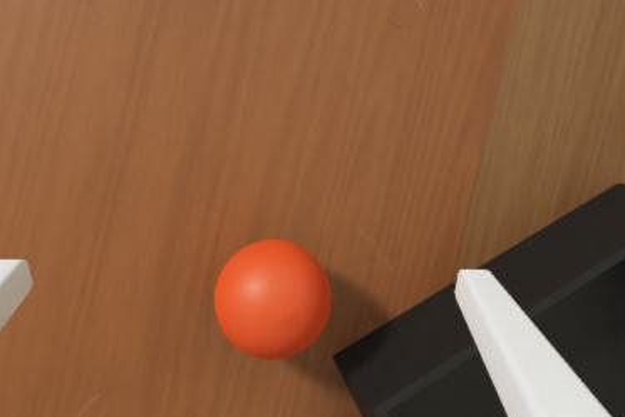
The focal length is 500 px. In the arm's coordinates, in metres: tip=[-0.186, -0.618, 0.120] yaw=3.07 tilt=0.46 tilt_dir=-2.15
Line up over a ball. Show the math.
Ball: pixel (272, 298)
Spot straight below the gripper: (211, 218)
Gap right in the picture ≈ 0.018 m
Gap up in the picture ≈ -0.022 m
Picture right, in the arm's axes = (cos(yaw), sin(yaw)) = (cos(3.07), sin(3.07)) = (-0.997, 0.072)
Picture up, in the arm's axes = (-sin(yaw), cos(yaw)) = (-0.072, -0.997)
Move = gap right × picture right + gap up × picture up = 0.018 × (-0.997, 0.072) + (-0.022) × (-0.072, -0.997) = (-0.016, 0.023) m
Goal = tip + move = (-0.186, -0.618) + (-0.016, 0.023) = (-0.202, -0.595) m
Distance to move = √((-0.016)² + 0.023²) = 0.028 m
Lined up already (within 0.02 m)? 0.028 ≥ 0.02, so no
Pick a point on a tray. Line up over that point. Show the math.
Tray: pixel (600, 329)
Spot straight below the gripper: (211, 218)
Gap right in the picture ≈ 0.189 m
Gap up in the picture ≈ -0.056 m
Picture right, in the arm's axes = (cos(yaw), sin(yaw)) = (cos(3.07), sin(3.07)) = (-0.997, 0.072)
Picture up, in the arm's axes = (-sin(yaw), cos(yaw)) = (-0.072, -0.997)
Move = gap right × picture right + gap up × picture up = 0.189 × (-0.997, 0.072) + (-0.056) × (-0.072, -0.997) = (-0.184, 0.069) m
Goal = tip + move = (-0.186, -0.618) + (-0.184, 0.069) = (-0.370, -0.549) m
Distance to move = √((-0.184)² + 0.069²) = 0.197 m
Lined up already (within 0.02 m)? 0.197 ≥ 0.02, so no
